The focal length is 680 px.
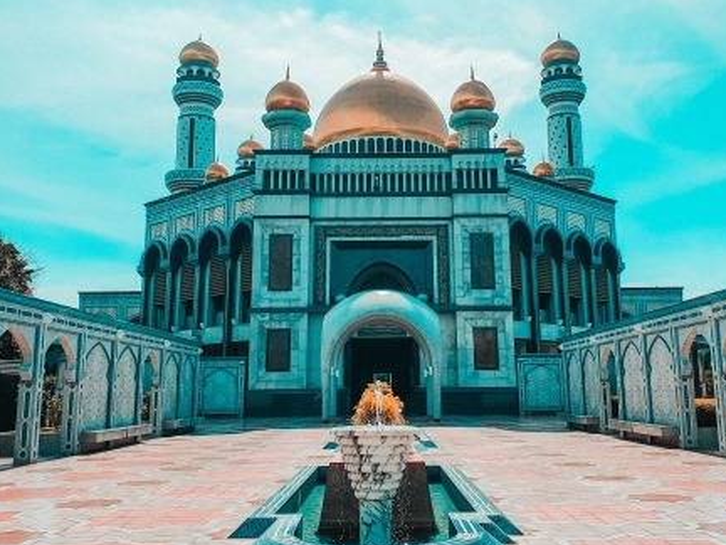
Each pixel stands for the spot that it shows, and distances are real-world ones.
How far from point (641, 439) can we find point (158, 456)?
455 inches

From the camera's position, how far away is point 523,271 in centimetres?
3397

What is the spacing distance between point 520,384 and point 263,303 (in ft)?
36.9

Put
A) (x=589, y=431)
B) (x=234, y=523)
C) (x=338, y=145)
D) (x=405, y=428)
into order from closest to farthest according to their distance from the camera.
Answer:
(x=405, y=428), (x=234, y=523), (x=589, y=431), (x=338, y=145)

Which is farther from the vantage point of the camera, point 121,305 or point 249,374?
point 121,305

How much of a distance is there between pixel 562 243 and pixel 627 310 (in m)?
12.8

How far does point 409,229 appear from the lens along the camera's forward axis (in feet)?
98.1

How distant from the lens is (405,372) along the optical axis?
105ft

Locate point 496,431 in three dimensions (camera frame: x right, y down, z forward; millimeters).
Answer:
(3966, 4696, 20107)

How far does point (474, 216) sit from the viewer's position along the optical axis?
29489mm

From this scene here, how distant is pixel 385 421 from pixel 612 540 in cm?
233

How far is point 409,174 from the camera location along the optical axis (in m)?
30.2

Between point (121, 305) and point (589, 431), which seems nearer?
point (589, 431)

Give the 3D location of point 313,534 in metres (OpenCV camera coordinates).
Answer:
(-0.55, 2.91, 7.67)

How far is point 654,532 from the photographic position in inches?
257

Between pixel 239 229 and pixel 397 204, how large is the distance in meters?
8.69

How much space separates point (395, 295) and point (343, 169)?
7859mm

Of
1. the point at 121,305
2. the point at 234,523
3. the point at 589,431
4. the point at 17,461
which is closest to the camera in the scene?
the point at 234,523

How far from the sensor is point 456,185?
29.9 meters

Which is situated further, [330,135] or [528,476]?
[330,135]

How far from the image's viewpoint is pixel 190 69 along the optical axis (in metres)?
41.6

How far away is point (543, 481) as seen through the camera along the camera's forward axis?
993cm

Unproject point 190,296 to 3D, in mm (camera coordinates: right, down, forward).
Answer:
(-9070, 1265, 35997)
